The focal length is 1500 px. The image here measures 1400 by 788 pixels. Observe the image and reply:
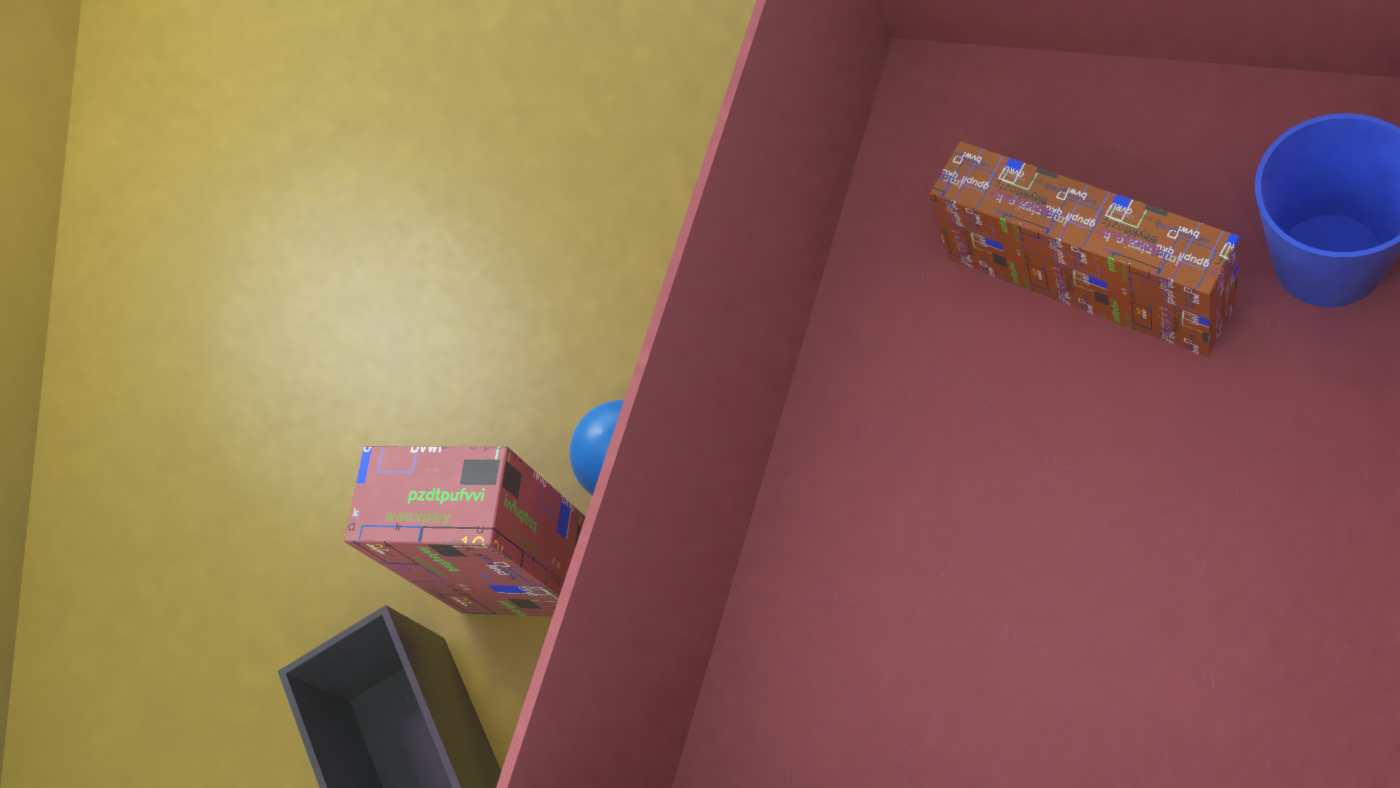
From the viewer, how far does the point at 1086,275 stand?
88.3 cm

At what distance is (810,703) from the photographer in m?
0.884

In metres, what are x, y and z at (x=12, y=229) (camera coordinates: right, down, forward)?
(-0.531, -0.127, 1.160)

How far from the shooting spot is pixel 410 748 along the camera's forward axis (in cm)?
94.6

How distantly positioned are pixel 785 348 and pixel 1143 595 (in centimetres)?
26.2

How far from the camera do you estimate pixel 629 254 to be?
104.7cm

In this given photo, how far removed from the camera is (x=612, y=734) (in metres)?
0.791

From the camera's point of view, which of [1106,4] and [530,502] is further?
[1106,4]

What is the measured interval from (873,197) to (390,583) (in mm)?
413

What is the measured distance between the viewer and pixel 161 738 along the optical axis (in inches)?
39.51

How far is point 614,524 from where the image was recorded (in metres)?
0.749

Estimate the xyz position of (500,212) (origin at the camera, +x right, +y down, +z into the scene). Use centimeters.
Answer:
(-14.5, -13.2, 109.4)

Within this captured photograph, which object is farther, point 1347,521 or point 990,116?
point 990,116

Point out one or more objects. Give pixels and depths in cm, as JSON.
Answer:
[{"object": "box", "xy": [465, 526], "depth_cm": 82.0}]

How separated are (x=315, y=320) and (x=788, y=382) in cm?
37.0

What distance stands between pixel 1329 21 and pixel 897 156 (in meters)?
0.276

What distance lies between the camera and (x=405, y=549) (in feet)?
2.757
